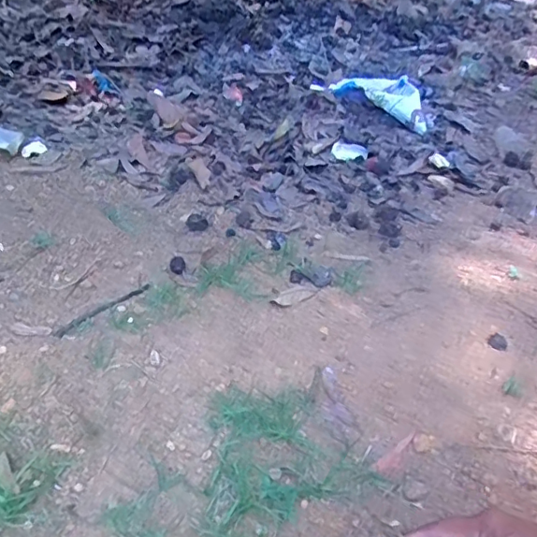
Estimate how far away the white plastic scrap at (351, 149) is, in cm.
130.6
